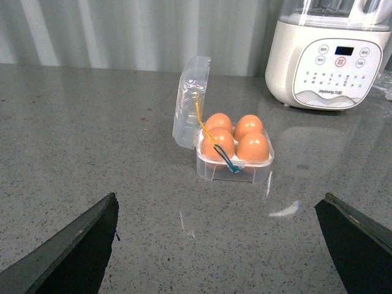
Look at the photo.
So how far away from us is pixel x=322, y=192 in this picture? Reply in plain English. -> 306 millimetres, roughly.
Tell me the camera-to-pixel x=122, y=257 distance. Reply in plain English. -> Estimated at 217 millimetres.
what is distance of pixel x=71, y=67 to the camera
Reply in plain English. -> Close to 737 millimetres.
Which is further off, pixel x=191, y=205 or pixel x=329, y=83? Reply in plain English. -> pixel x=329, y=83
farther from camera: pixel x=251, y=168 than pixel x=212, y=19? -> No
